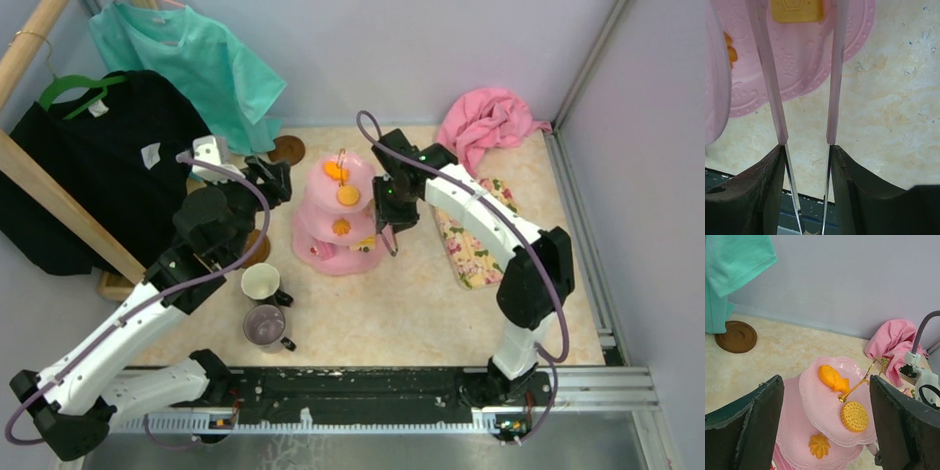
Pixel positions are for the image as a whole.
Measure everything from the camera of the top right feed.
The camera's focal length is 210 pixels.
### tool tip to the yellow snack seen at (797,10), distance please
~9.3 cm

